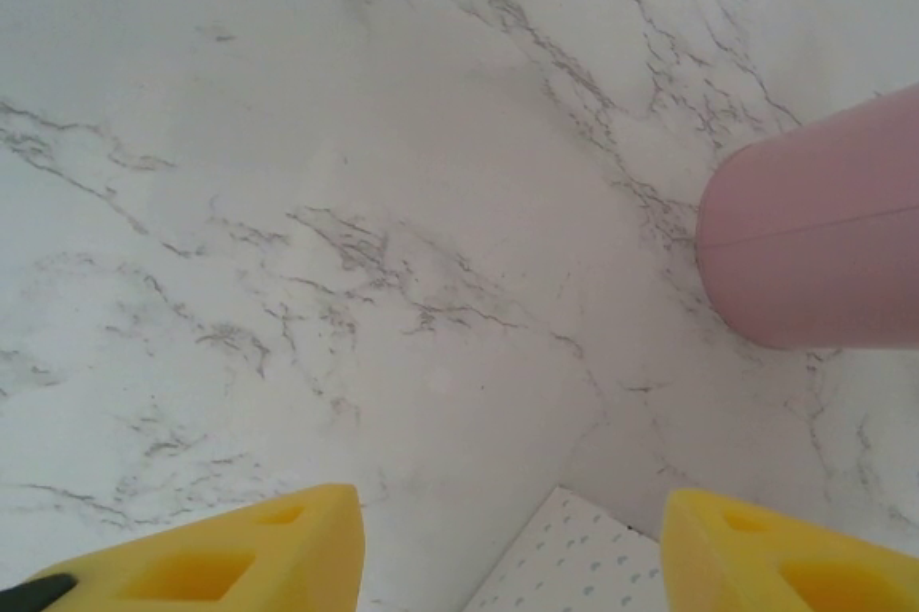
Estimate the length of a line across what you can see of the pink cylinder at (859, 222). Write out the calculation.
Actual size ≈ 9.5 cm
Edges: (859, 105), (859, 346)
Size in the image = 346 − 105 = 241 px
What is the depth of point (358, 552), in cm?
9.6
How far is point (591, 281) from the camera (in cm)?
27.6
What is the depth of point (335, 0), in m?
0.24
